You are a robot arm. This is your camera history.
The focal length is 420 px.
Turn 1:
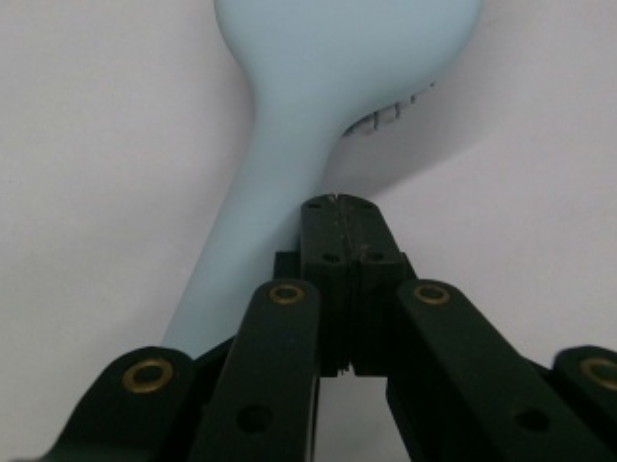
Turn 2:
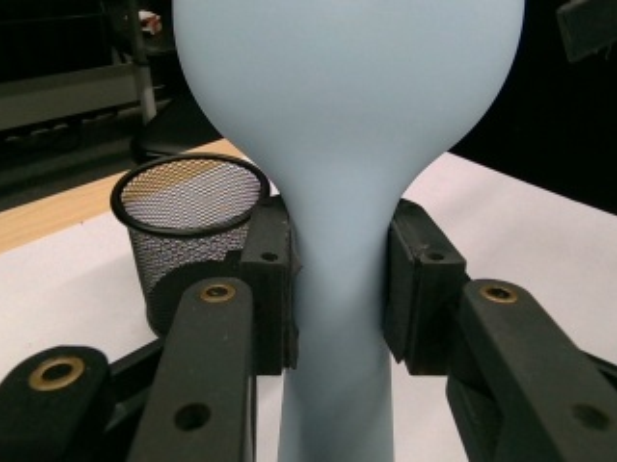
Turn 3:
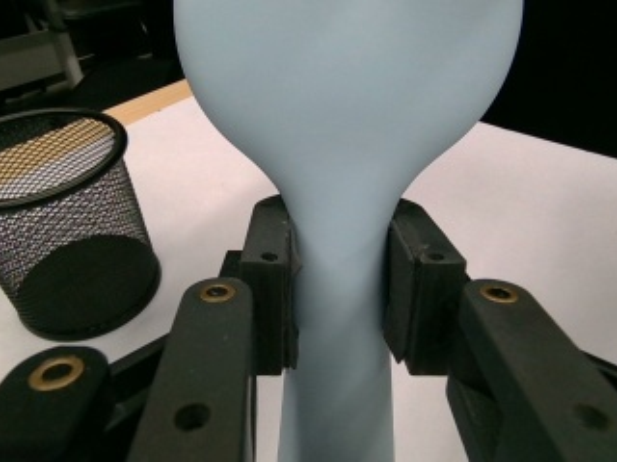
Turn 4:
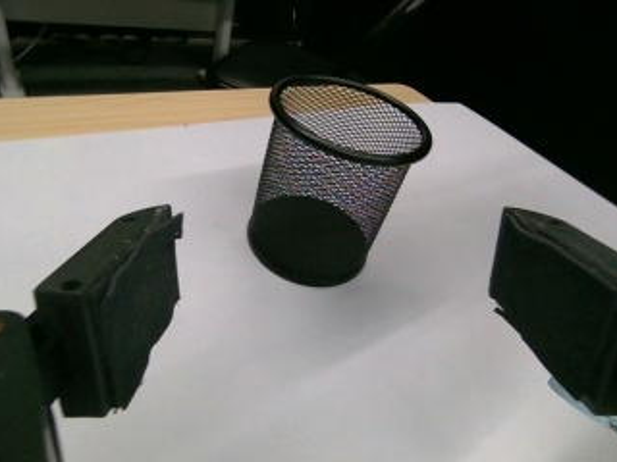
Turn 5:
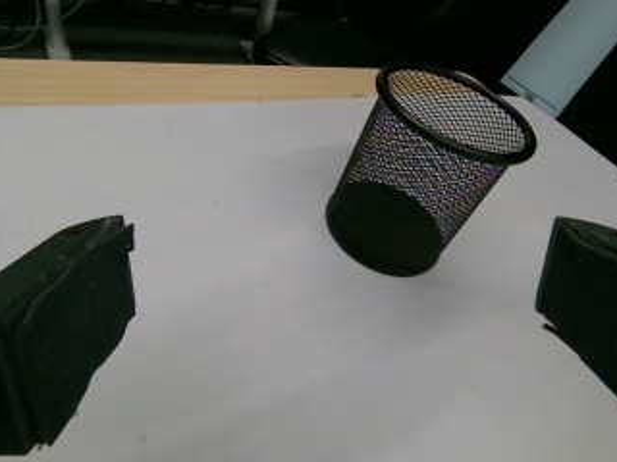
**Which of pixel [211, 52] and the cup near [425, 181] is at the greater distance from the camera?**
pixel [211, 52]

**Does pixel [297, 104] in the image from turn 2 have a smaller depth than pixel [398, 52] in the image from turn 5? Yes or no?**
Yes.

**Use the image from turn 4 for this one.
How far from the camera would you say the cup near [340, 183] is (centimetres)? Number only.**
20.8

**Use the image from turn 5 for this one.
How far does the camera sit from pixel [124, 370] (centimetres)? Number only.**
17.8

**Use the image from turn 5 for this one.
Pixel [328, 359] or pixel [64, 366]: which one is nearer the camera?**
pixel [64, 366]

